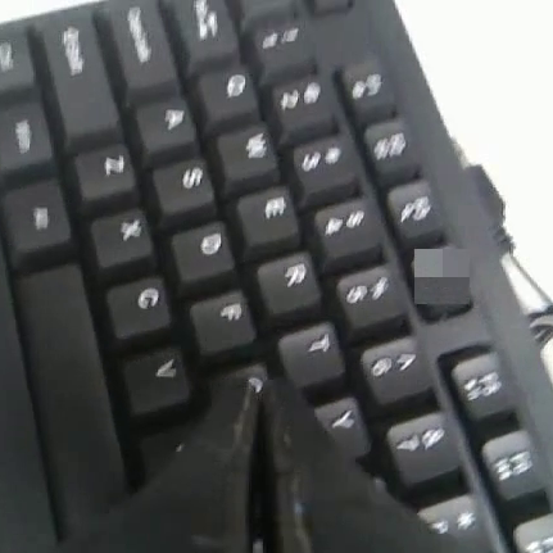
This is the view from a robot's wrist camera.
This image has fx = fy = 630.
Give me the in-plane correction for aiming the gripper at the keyboard located at (229, 168).
A) 0.3 inches left; 1.7 inches up
B) 0.3 inches left; 1.7 inches down
A
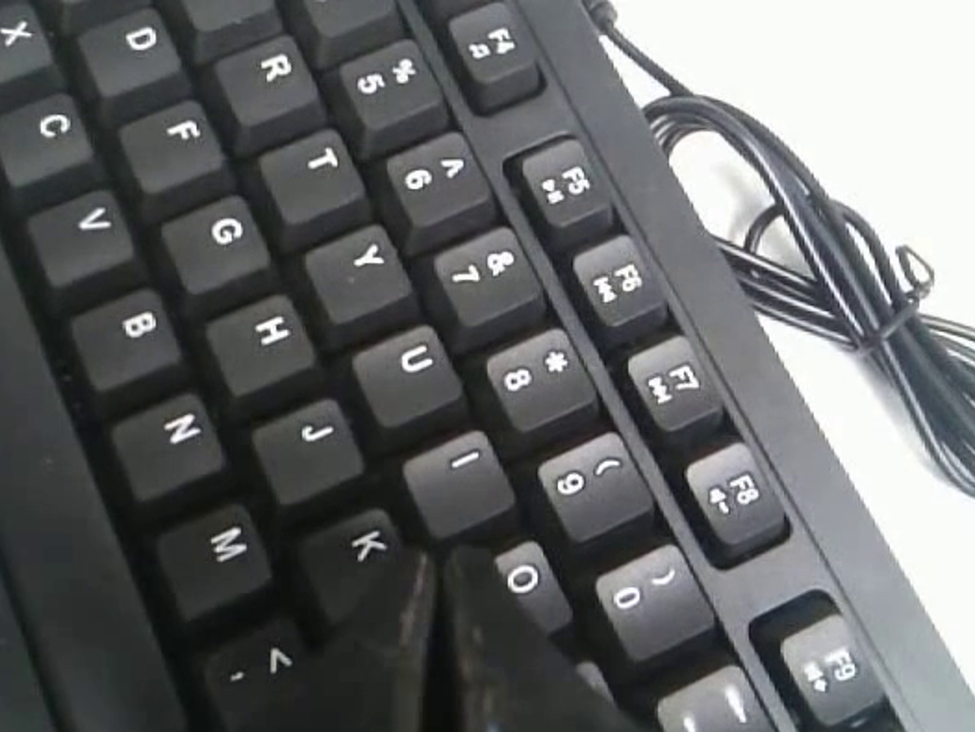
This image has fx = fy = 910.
Give me the in-plane correction for aiming the gripper at the keyboard located at (171, 278).
A) 1.7 inches left; 1.6 inches down
B) 1.7 inches left; 1.6 inches up
C) 1.7 inches right; 1.6 inches down
D) 1.7 inches right; 1.6 inches up
B
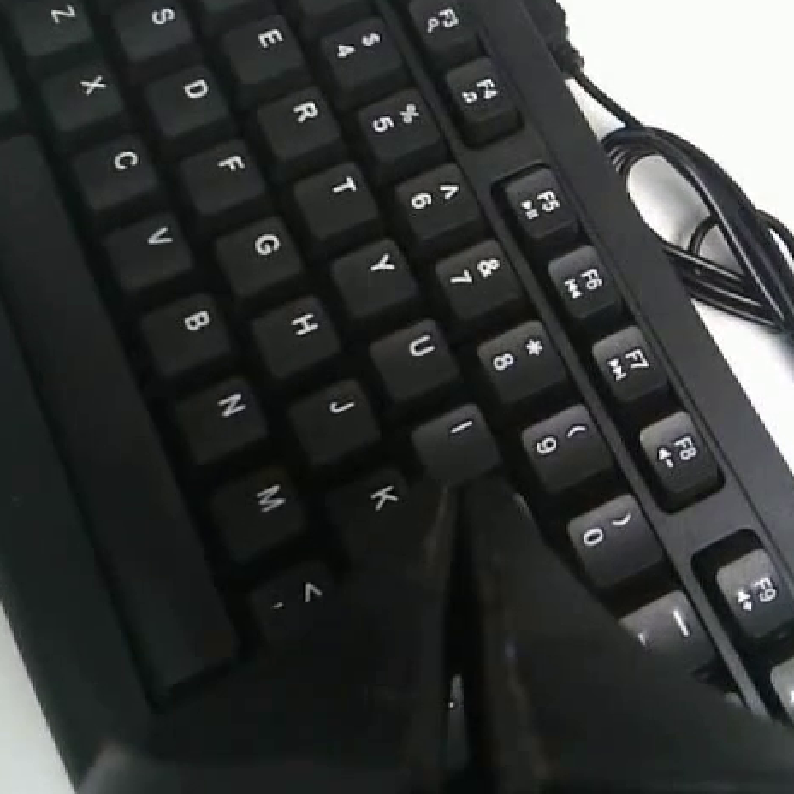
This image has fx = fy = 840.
Give me the in-plane correction for aiming the gripper at the keyboard located at (230, 281).
A) 1.7 inches right; 1.1 inches up
B) 1.7 inches left; 1.1 inches down
C) 1.7 inches right; 1.1 inches down
D) 1.7 inches left; 1.1 inches up
D
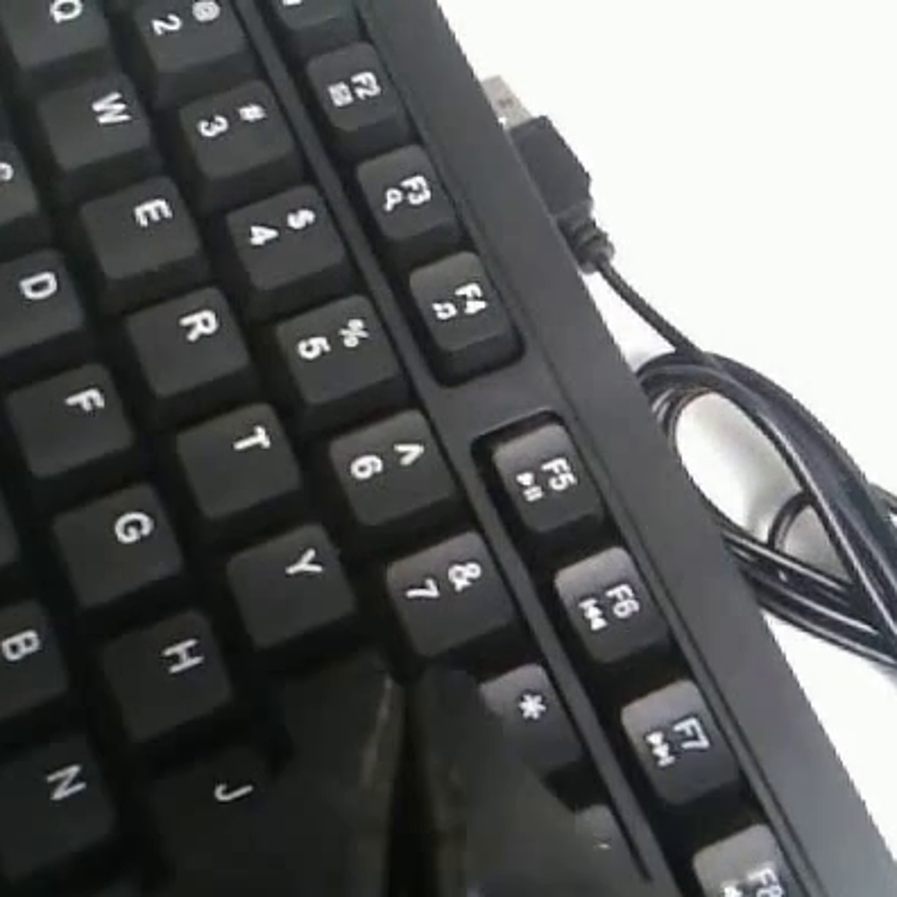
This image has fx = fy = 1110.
Give me the in-plane correction for aiming the gripper at the keyboard located at (78, 408).
A) 1.7 inches right; 1.3 inches down
B) 1.7 inches right; 1.3 inches up
C) 1.7 inches left; 1.3 inches up
D) 1.7 inches left; 1.3 inches down
C
